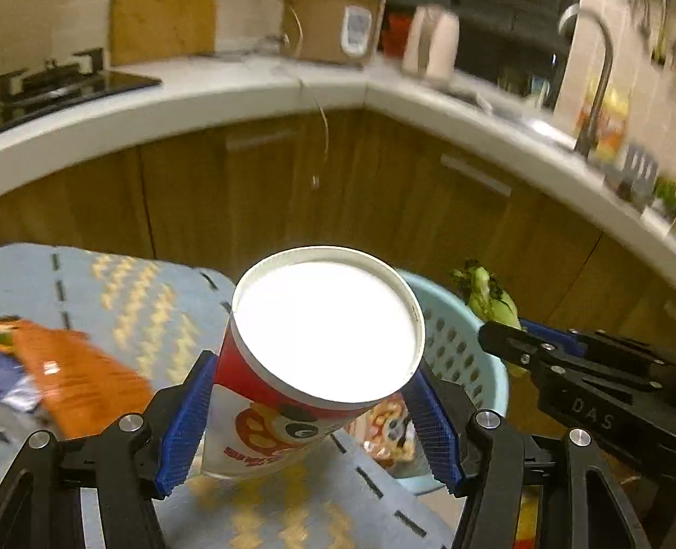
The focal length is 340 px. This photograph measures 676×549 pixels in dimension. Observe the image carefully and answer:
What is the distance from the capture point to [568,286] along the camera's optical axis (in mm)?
503

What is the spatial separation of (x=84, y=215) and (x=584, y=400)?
483 millimetres

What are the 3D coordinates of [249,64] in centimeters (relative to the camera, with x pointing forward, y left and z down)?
(59.6, 17.9, -44.3)

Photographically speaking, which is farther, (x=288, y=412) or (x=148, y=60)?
(x=148, y=60)

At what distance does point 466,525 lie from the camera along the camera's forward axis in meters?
0.047

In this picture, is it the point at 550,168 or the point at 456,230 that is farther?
the point at 456,230

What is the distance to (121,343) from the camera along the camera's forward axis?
0.637 feet

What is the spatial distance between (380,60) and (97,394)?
4.237 ft

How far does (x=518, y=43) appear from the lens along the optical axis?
2.607 ft

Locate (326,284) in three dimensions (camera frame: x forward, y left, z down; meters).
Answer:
(0.089, 0.003, 0.003)

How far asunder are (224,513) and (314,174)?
609mm

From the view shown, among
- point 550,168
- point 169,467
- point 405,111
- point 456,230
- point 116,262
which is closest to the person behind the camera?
point 169,467

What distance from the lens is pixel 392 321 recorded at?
8.5 centimetres

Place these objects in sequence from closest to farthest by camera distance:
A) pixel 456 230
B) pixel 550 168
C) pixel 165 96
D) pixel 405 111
1. pixel 165 96
2. pixel 550 168
3. pixel 405 111
4. pixel 456 230

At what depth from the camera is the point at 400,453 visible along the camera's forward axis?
1.331 ft

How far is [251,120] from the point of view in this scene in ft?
1.499

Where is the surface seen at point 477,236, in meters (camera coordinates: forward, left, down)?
(0.597, -0.263, -0.070)

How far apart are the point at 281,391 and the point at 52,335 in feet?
0.449

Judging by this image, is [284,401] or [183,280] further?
[183,280]

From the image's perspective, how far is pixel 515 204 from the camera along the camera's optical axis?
20.37 inches

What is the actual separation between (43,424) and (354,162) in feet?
2.338

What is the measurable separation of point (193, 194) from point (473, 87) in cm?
95.8

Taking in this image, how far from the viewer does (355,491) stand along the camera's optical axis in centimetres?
16.9
